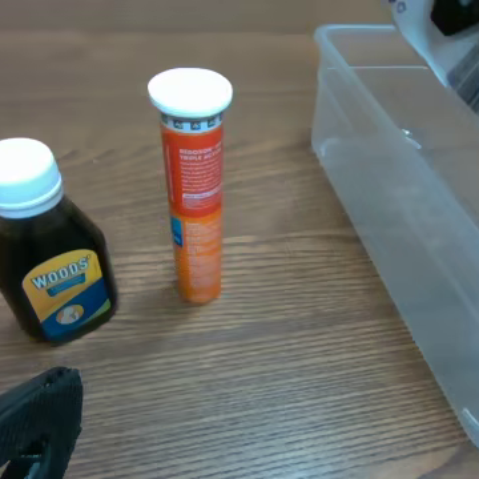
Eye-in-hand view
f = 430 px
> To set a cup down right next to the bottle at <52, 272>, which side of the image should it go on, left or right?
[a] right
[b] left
[b]
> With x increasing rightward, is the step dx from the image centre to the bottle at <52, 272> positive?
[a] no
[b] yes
[a]
